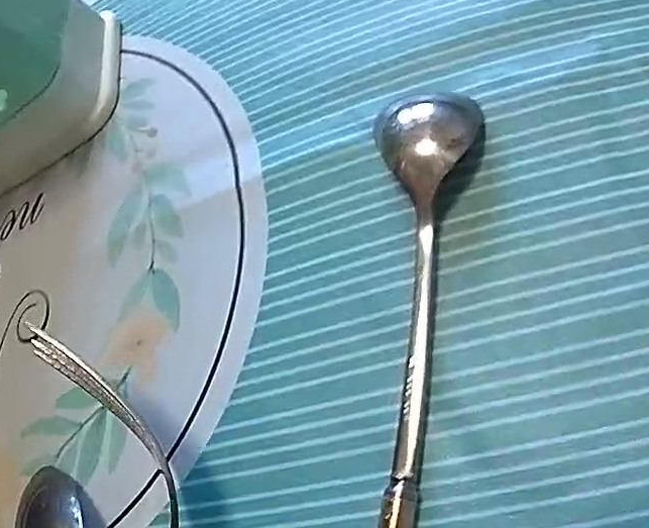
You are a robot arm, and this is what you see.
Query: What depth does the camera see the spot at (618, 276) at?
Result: approximately 0.12 m
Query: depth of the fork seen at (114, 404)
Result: approximately 0.14 m
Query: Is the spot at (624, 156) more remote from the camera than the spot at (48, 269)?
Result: no
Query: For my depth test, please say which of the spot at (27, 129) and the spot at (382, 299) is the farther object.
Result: the spot at (27, 129)
